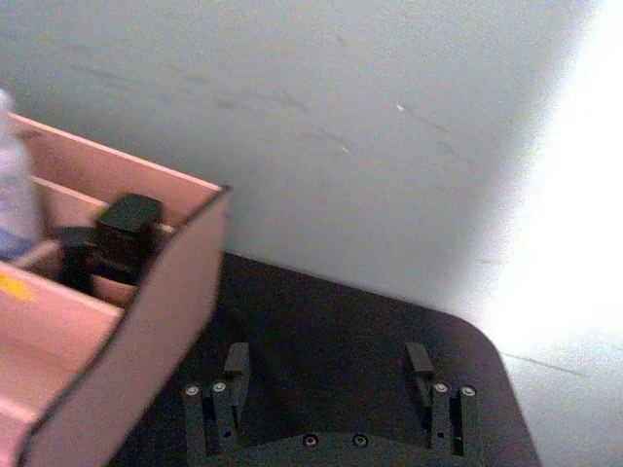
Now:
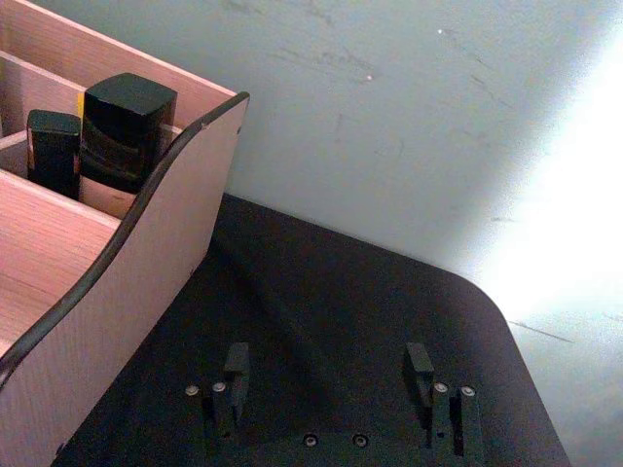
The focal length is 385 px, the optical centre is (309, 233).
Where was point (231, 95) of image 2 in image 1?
[215, 190]
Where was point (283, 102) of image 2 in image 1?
[273, 176]
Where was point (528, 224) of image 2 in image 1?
[514, 264]
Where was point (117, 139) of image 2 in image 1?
[118, 248]
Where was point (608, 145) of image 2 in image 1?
[576, 188]
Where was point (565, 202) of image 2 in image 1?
[546, 242]
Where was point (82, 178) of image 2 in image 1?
[96, 276]
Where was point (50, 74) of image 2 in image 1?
[75, 193]
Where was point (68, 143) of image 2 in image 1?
[86, 251]
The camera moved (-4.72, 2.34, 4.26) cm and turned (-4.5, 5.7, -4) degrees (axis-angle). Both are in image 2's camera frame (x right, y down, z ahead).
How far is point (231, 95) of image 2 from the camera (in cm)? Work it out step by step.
Match in image 1: (215, 190)
Lens distortion: small
With the camera's turn undone = (215, 190) rotated by (4.5, -5.7, 4) degrees = (176, 149)
Disparity in x = 176 - 231 = -55 px
Pixels from centre = 176 - 309 = -133 px
Depth = (focal length * move right - pixels from centre * move ahead) / disparity = (385 * (-4.72) - (-133) * 4.26) / (-55) = (-1817.2 - (-566.58)) / (-55) = -1250.62 / (-55) = 22.7 cm
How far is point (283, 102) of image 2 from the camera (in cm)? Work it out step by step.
Match in image 1: (273, 176)
Lens distortion: small
With the camera's turn undone = (273, 176) rotated by (4.5, -5.7, 4) degrees = (238, 140)
Disparity in x = 238 - 283 = -45 px
Pixels from centre = 238 - 309 = -71 px
Depth = (focal length * move right - pixels from centre * move ahead) / disparity = (385 * (-4.72) - (-71) * 4.26) / (-45) = (-1817.2 - (-302.46)) / (-45) = -1514.74 / (-45) = 33.7 cm
